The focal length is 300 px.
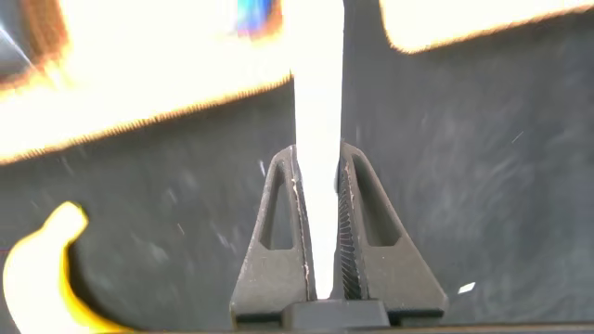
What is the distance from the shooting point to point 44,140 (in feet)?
0.75

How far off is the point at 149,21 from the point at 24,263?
0.21 m

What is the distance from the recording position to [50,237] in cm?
24.0

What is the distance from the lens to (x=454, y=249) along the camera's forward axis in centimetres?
32.0

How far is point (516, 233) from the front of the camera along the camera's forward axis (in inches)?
13.17

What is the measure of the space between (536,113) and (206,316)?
40.1 cm

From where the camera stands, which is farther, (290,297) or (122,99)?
(122,99)

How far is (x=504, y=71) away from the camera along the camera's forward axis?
31.0cm

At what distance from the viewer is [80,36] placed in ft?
0.74

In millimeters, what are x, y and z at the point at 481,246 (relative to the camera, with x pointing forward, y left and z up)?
(327, -209, -89)

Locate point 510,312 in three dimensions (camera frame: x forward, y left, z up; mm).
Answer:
(345, -256, -171)

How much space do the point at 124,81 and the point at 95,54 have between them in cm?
2.8

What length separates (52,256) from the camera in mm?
231

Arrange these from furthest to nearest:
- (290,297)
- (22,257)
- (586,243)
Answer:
(586,243) → (22,257) → (290,297)

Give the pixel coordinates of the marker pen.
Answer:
[316,93]

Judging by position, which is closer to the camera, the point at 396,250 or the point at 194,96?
the point at 396,250

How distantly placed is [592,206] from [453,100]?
22.9 cm

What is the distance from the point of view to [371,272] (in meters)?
0.07
